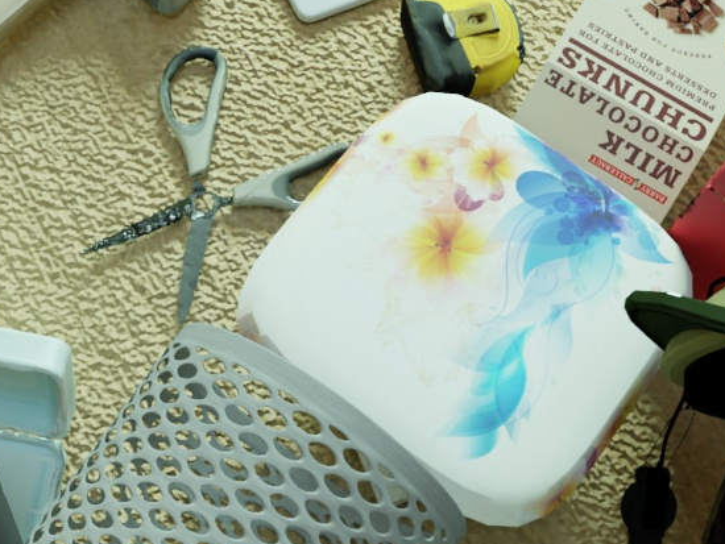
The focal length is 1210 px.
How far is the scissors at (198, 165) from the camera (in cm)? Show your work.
Edge pixels: (227, 65), (84, 253)
Real size across the view: about 12.8 cm
Size in pixels = sqrt((227 - 84)^2 + (253 - 65)^2) = 236 px
Depth = focal length * real size / size in pixels = 1210 * 12.8 / 236 = 65.6 cm
